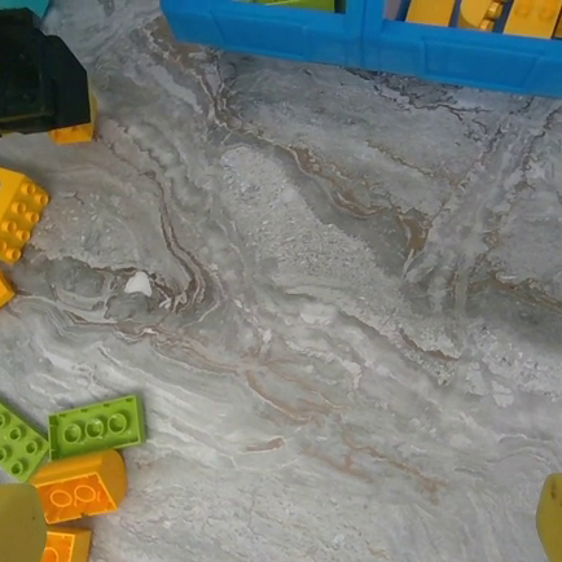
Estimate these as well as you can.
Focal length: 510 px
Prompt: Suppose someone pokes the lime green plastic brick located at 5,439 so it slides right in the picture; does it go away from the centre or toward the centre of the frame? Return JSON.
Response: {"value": "toward the centre"}

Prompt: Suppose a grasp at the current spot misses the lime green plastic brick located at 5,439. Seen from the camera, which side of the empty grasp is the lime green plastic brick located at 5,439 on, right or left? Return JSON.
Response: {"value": "left"}

